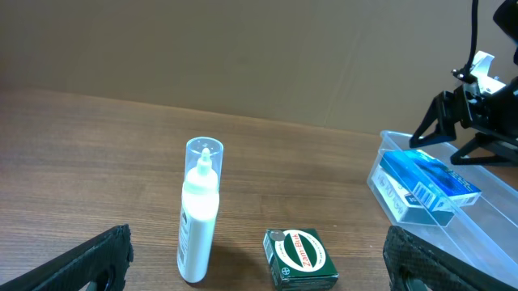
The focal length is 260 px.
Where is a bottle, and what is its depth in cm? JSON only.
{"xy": [204, 154], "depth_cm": 19.4}
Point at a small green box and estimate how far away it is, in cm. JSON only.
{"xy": [303, 270], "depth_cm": 26.0}
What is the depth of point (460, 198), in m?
0.361
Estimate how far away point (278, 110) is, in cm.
62.6
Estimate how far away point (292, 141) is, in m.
0.563
